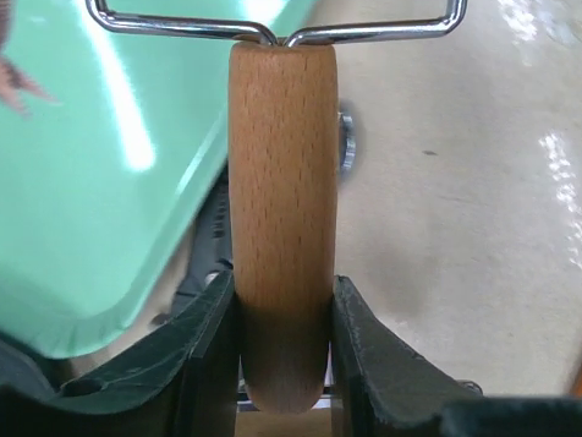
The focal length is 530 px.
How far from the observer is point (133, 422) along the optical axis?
54 millimetres

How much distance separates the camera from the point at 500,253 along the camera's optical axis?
0.210 m

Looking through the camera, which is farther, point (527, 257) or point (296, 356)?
point (527, 257)

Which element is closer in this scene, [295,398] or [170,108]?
[295,398]

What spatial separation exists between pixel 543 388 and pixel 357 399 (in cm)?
18.6

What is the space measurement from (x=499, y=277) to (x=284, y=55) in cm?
15.5

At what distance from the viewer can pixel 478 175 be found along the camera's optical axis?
20.4 centimetres

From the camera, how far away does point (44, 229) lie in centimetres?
23.1

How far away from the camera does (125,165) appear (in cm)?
21.9

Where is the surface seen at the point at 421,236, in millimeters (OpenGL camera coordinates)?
(53, -7, -213)

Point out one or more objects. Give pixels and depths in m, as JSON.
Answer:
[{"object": "rolling pin", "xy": [283, 186], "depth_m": 0.107}]

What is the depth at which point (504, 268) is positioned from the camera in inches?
8.33

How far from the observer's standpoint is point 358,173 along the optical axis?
210 mm

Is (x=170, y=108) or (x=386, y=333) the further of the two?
(x=170, y=108)

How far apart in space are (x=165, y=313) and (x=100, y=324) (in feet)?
0.093

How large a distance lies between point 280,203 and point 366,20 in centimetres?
11.8

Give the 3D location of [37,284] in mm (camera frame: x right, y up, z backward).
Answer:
(-112, -29, -238)

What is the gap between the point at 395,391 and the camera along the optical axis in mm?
74
